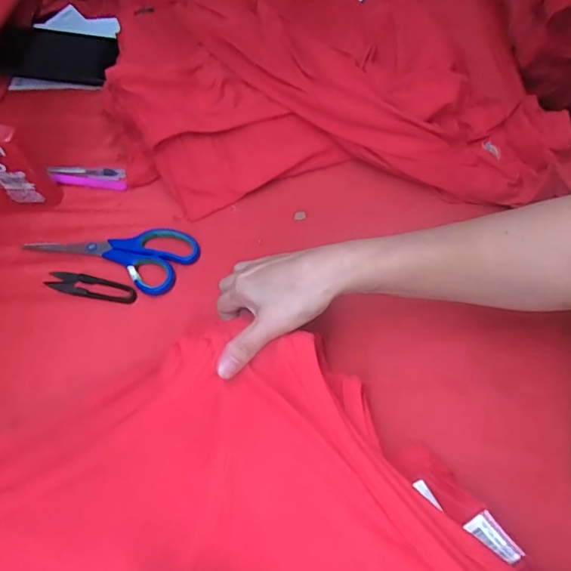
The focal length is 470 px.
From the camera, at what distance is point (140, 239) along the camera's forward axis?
487 millimetres

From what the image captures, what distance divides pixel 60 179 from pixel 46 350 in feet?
0.689

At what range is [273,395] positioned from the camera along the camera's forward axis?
347mm

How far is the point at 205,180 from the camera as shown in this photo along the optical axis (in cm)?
50.1

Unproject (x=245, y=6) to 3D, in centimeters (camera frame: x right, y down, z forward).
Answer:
(-4.9, -34.1, 57.9)

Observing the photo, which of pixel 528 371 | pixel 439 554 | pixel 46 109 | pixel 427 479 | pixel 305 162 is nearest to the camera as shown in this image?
pixel 439 554

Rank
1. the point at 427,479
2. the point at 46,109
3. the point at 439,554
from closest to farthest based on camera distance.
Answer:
the point at 439,554
the point at 427,479
the point at 46,109

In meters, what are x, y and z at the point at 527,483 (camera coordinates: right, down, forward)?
(0.181, 0.148, 0.355)

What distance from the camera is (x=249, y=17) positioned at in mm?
565

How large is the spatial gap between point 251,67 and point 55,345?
35.8cm

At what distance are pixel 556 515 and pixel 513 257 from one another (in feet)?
0.622

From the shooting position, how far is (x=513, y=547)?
1.026ft

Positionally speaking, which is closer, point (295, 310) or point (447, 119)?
point (295, 310)

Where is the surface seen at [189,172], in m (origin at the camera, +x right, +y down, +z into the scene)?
(-0.101, -0.119, 0.500)

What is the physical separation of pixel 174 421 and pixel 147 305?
0.135 m

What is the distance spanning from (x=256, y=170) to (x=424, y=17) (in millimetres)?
306

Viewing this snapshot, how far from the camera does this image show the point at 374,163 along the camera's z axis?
1.640 feet

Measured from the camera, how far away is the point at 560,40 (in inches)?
25.97

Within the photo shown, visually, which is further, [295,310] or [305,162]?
[305,162]

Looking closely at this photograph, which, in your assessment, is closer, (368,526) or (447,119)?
(368,526)

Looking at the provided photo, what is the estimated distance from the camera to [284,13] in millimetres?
578

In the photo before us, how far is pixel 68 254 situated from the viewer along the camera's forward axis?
493 mm

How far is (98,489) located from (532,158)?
47.8 centimetres
